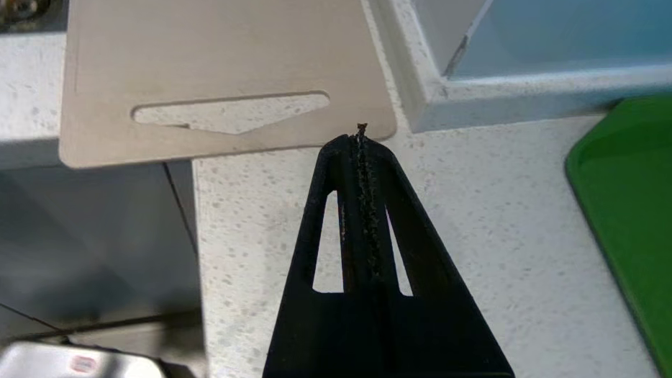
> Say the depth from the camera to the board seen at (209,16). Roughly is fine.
38 centimetres
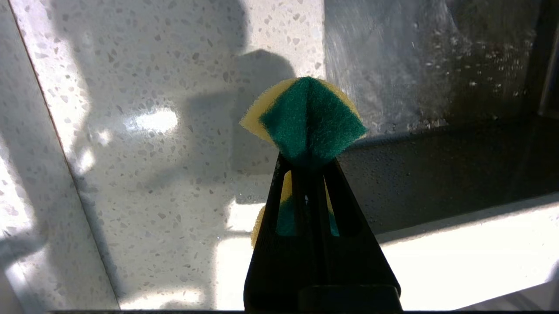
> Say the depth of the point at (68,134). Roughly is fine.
15 centimetres
